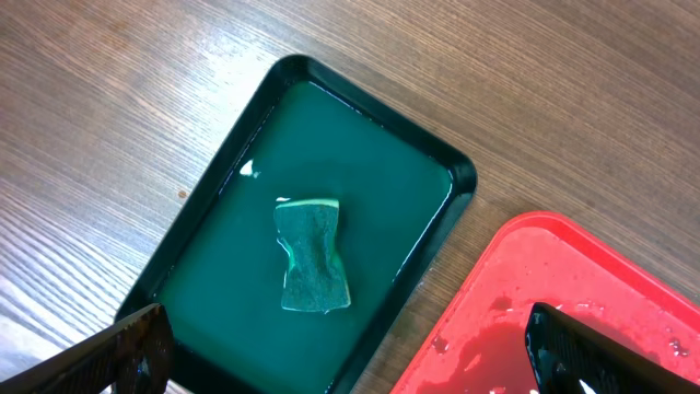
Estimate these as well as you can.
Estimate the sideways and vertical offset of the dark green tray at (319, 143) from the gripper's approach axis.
Move 27 millimeters left and 24 millimeters down.
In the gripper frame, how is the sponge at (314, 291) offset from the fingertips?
Shift 30 millimeters left, 125 millimeters down and 157 millimeters forward.
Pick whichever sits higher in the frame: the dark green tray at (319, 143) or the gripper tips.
In the frame, the dark green tray at (319, 143) appears higher than the gripper tips.
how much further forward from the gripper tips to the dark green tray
About 233 millimeters.
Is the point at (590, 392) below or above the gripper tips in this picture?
The point at (590, 392) appears below the gripper tips in the picture.
